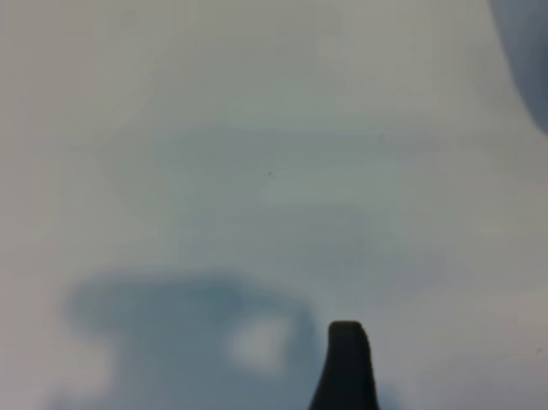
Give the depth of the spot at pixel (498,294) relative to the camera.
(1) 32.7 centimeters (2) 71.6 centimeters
1
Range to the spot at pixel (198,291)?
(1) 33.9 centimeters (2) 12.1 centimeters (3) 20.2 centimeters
1
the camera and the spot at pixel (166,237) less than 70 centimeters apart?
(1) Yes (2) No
1
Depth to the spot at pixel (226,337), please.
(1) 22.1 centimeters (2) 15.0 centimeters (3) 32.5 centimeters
3
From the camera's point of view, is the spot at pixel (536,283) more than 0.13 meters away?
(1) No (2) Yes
2
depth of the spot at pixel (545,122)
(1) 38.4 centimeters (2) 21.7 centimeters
1
